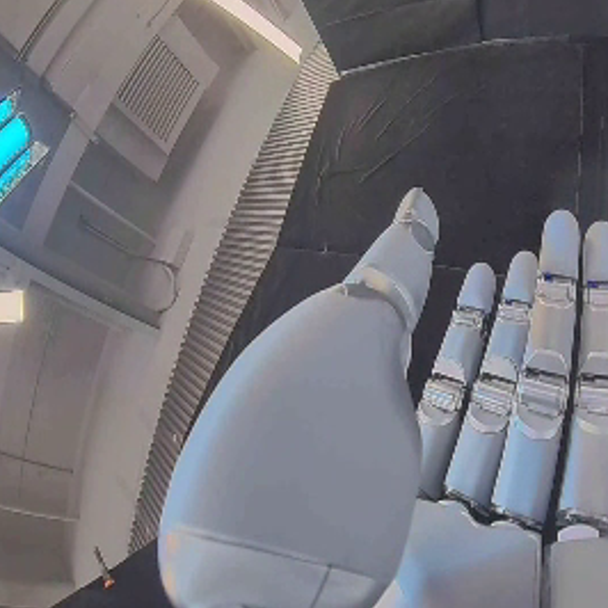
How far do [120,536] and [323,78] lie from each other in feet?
8.564

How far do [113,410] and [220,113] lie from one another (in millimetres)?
1830

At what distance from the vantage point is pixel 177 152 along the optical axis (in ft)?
7.096

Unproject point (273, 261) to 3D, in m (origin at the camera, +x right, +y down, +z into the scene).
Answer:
(-0.131, -0.142, 1.314)

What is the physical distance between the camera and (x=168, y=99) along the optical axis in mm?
2039

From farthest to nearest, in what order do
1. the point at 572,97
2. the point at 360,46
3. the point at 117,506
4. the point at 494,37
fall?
the point at 117,506 → the point at 360,46 → the point at 494,37 → the point at 572,97

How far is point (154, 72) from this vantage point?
1.912 metres

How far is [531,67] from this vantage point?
0.758 meters

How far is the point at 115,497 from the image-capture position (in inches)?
68.91

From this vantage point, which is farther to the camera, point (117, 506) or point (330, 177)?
point (117, 506)

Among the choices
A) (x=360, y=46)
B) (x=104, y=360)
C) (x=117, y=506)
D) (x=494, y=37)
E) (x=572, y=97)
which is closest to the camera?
(x=572, y=97)

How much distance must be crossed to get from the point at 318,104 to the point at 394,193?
94.8 cm

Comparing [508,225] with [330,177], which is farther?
[330,177]

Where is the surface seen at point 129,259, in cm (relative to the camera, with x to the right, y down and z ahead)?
(-127.0, -25.7, 211.1)

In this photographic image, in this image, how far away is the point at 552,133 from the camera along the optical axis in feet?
2.117

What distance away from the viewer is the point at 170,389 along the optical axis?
1.733 m

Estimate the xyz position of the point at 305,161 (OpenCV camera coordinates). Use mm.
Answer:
(-9, -536, 1418)

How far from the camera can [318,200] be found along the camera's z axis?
1240mm

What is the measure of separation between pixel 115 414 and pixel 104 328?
0.500 meters

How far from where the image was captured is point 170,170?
2153 millimetres

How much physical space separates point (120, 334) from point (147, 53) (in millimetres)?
1546

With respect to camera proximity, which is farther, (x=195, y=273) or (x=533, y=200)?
(x=195, y=273)

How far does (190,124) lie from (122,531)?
89.00 inches
